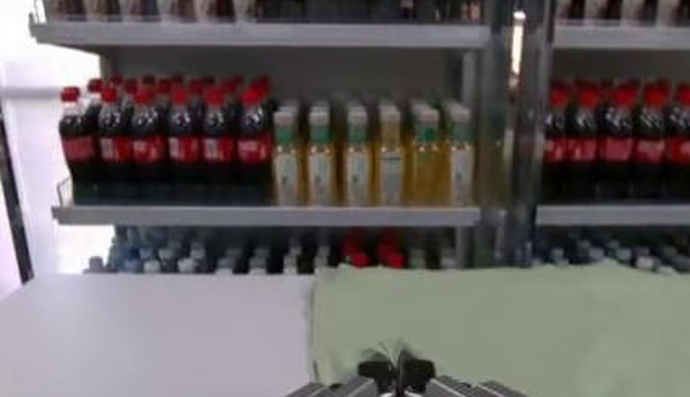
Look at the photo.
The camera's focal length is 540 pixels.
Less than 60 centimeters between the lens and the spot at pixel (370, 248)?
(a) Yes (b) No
b
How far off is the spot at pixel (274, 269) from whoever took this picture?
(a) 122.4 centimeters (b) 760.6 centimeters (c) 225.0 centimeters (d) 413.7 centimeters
a
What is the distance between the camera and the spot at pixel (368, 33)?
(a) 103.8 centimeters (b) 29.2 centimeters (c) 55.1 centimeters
a
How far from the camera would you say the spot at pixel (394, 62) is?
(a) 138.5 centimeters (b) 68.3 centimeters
a
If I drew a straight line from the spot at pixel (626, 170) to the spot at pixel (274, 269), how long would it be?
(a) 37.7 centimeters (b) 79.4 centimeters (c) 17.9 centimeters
b
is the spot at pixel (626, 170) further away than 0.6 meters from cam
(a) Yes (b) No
a
